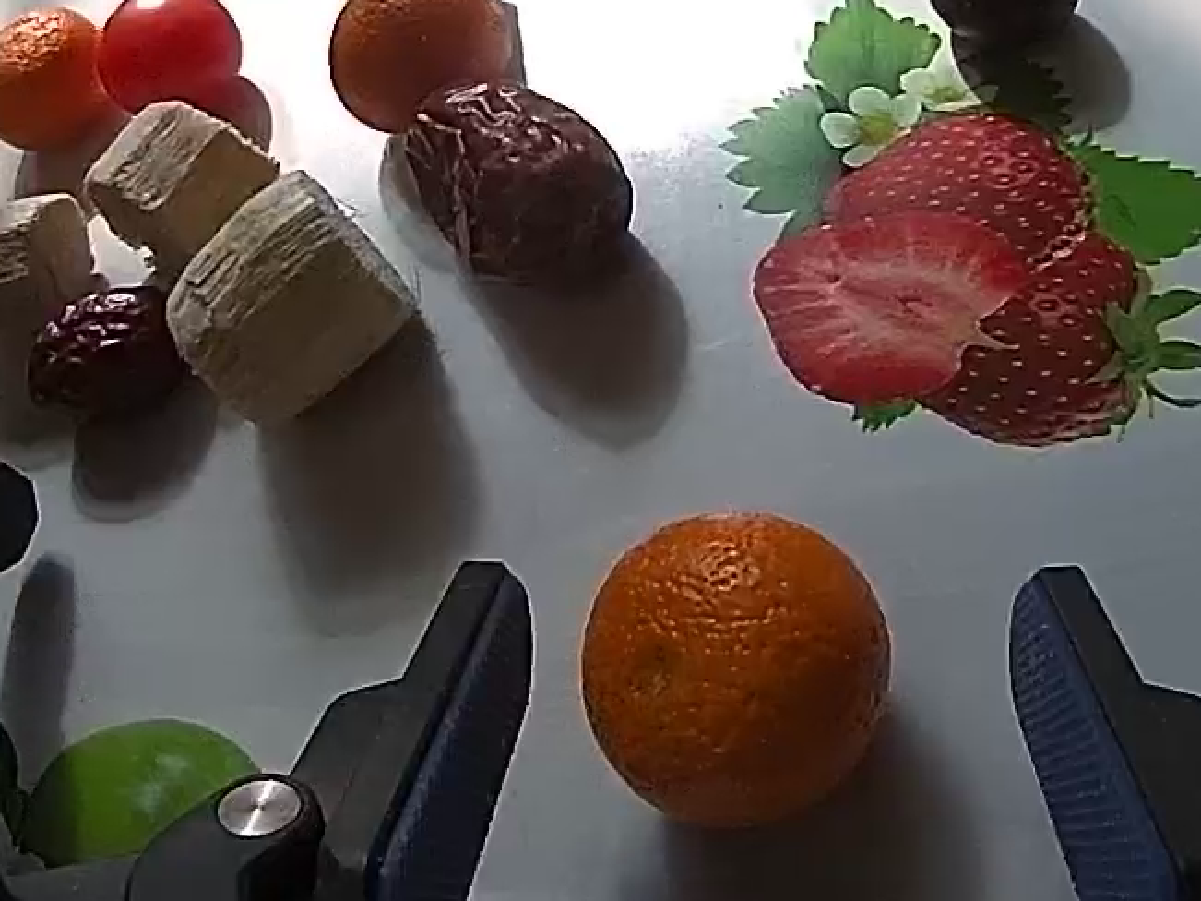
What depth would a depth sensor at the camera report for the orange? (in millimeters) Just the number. 111
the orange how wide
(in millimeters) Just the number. 34
